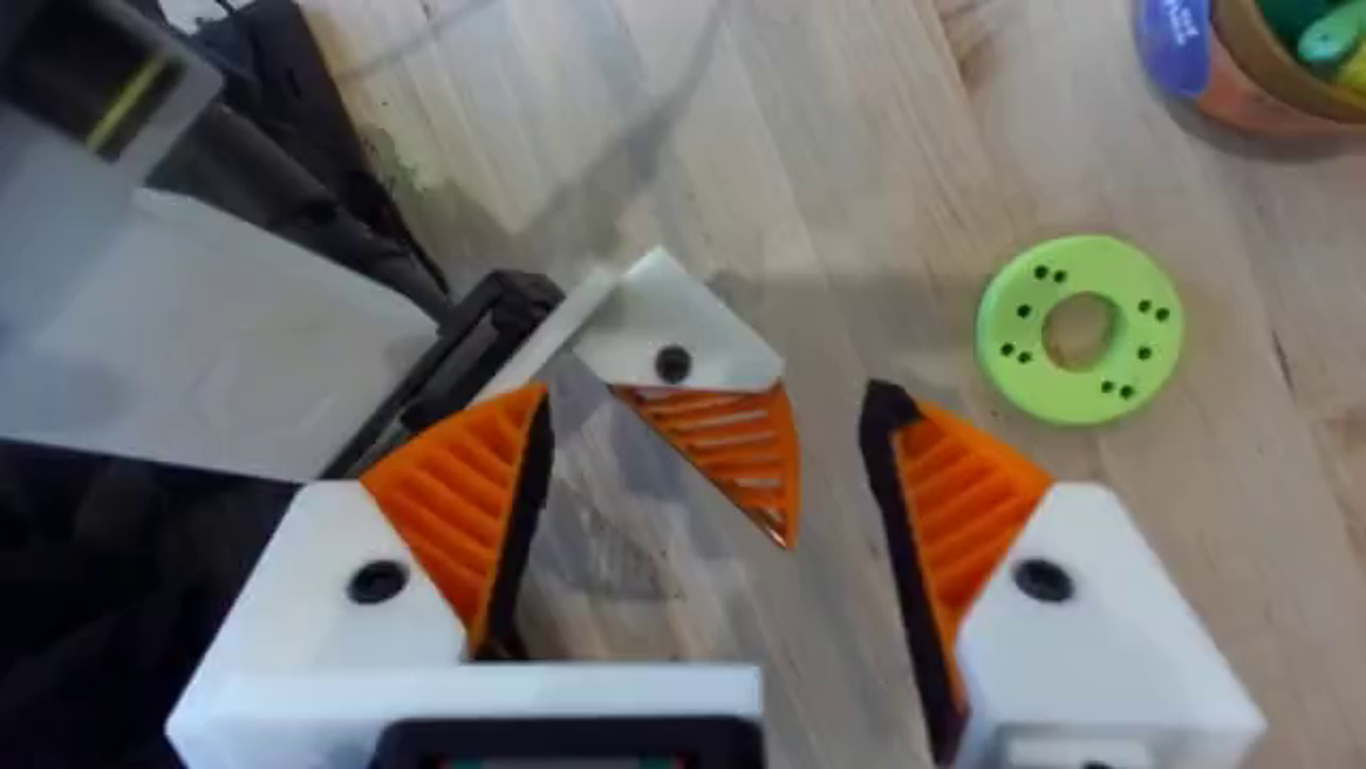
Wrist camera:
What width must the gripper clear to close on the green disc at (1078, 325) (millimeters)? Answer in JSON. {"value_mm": 85}
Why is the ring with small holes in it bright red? It's actually lime green, not red.
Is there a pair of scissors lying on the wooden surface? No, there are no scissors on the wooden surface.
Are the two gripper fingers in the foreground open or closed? Open, with a gap between them
